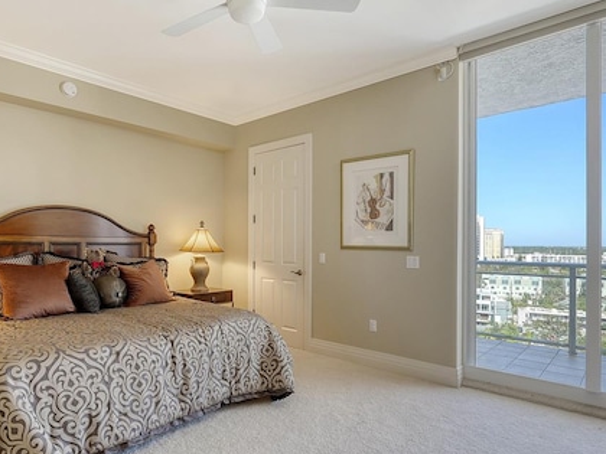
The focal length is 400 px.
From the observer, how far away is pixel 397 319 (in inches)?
152

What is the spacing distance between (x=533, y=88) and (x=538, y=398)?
2.50 m

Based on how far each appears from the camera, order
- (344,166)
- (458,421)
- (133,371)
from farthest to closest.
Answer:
(344,166) → (458,421) → (133,371)

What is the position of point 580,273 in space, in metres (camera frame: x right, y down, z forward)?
(2.10, 0.36, 3.30)

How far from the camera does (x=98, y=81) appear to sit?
3.77 meters

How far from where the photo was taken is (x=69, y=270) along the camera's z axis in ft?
10.4

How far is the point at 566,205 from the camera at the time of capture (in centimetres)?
332

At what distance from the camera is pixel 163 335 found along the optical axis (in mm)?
2443

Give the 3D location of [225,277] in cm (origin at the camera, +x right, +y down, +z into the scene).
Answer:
(-107, 69, 531)

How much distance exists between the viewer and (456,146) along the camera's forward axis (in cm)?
360

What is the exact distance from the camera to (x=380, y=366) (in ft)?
12.9

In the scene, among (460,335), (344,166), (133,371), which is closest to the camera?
(133,371)

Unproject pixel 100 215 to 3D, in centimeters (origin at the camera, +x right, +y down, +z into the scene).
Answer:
(-212, -12, 394)

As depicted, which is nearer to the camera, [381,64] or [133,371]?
[133,371]

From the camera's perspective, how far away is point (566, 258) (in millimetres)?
3334

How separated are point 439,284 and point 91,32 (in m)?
3.56

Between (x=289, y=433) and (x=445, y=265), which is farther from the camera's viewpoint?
(x=445, y=265)

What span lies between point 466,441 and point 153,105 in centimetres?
413

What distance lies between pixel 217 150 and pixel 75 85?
79.2 inches

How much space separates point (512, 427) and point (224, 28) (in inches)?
137

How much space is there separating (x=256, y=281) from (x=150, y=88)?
2554 millimetres

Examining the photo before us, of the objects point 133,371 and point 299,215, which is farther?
point 299,215

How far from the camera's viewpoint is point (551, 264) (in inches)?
135
